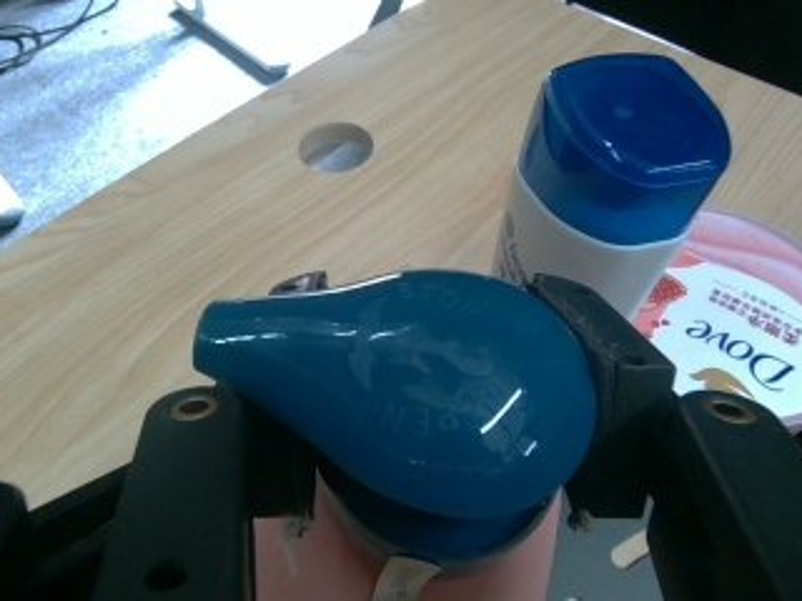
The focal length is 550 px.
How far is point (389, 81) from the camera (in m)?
0.400
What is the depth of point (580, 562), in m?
0.216
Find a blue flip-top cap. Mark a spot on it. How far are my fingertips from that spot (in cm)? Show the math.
Where the fingertips would meet: pixel (425, 337), depth ≈ 11.4 cm
Blue flip-top cap: pixel (622, 159), depth ≈ 10.7 cm
Forward = object depth - fingertip depth = 10.7 - 11.4 = -0.7 cm
Right of the fingertips ≈ 3.8 cm
Down from the fingertips ≈ -3.6 cm
Distance = √(forward² + right² + down²) = √((-0.7)² + 3.8² + (-3.6)²) = 5.3 cm
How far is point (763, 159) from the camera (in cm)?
33.9
